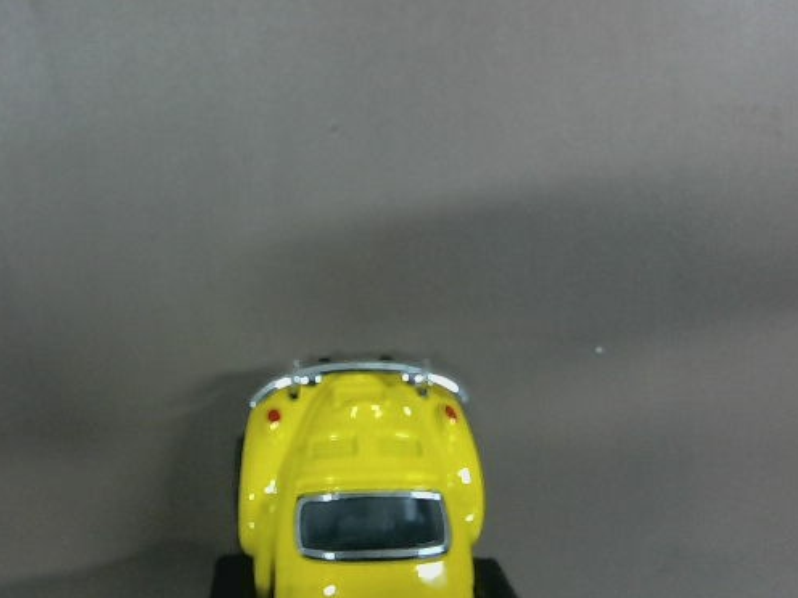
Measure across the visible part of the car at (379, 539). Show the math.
Real size ≈ 4.2 cm
Opposite edges: (238, 539), (475, 539)
Size in pixels = 475 − 238 = 237 px
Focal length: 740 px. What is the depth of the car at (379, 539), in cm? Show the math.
Distance from the camera = focal length × real size / size in pixels = 740 × 4.2 / 237 = 13.1 cm
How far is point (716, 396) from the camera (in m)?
0.16
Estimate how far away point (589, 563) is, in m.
0.17
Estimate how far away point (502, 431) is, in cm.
16.4
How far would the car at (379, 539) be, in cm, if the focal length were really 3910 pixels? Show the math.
Distance from the camera = focal length × real size / size in pixels = 3910 × 4.2 / 237 = 69.3 cm
